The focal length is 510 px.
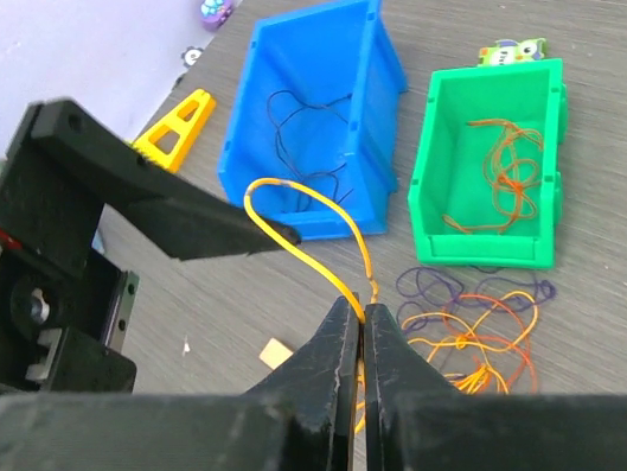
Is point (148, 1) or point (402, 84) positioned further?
point (148, 1)

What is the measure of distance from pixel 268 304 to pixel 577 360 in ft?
1.03

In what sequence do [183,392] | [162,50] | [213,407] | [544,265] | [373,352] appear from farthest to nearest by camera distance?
[162,50] > [183,392] > [544,265] > [373,352] > [213,407]

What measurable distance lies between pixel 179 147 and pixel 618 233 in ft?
1.81

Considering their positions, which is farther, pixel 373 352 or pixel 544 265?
pixel 544 265

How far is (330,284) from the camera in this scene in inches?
21.15

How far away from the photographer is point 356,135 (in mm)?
459

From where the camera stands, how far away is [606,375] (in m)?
0.38

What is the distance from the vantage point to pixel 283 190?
1.984ft

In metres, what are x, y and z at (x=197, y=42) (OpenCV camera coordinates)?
(-0.191, -0.323, 0.892)

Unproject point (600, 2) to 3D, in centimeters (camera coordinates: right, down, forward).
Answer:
(31.3, -25.5, 53.2)

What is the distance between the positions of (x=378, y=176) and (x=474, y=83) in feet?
0.42

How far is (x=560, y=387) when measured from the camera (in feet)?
1.29

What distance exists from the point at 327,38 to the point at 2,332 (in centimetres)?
47.8

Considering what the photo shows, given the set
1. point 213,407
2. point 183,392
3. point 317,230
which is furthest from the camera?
point 183,392

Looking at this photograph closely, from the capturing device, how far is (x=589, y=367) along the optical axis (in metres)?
0.39

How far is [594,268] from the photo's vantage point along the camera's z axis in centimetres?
41.9

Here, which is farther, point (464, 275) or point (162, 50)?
point (162, 50)

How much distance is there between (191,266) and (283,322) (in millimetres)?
160

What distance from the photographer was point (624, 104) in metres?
0.47

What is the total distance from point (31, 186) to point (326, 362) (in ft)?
0.57

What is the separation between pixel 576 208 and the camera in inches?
17.68

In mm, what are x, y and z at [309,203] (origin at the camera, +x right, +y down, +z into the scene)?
(-2, -36, 592)
